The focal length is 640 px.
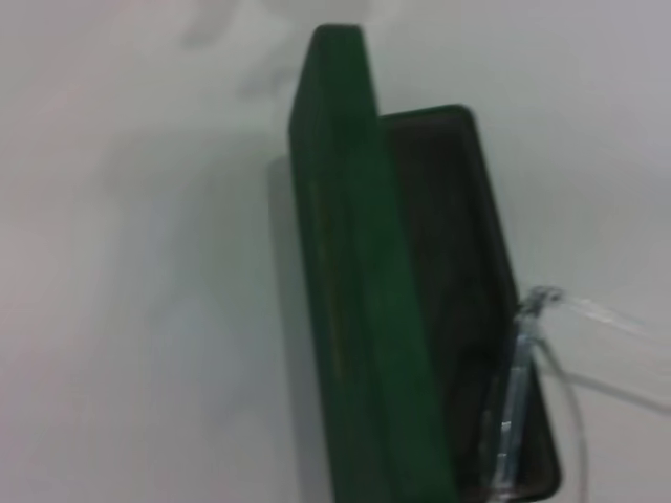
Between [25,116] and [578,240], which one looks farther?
[25,116]

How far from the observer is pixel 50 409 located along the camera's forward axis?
9.80 inches

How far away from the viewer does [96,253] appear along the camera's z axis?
272 mm

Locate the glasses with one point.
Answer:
(517,393)

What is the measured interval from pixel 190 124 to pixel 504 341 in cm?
16.8

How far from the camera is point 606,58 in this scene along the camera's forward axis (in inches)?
11.60

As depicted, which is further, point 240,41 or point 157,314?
point 240,41

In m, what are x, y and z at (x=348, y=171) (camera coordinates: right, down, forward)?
(0.006, -0.025, 0.195)

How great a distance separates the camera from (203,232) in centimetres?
27.3

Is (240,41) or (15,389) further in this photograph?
(240,41)

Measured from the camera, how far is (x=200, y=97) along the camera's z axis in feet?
0.980

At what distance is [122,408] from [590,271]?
0.192m

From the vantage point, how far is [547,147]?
10.98 inches

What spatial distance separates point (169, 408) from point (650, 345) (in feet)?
0.609

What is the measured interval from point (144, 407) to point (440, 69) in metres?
0.196

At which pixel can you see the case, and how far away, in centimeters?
(351,304), 19.1 centimeters

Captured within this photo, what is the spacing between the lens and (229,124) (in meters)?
0.292

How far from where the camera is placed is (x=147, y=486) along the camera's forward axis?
23.6 centimetres

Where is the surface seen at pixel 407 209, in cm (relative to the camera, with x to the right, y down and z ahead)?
(3.2, -1.9, 25.8)
